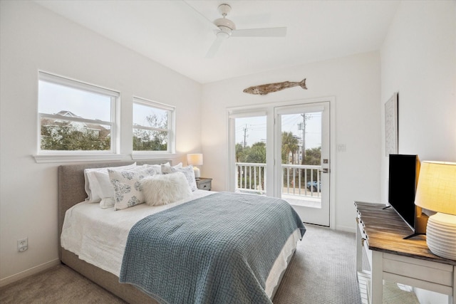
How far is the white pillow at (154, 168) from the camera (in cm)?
273.8
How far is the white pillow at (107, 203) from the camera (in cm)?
213.3
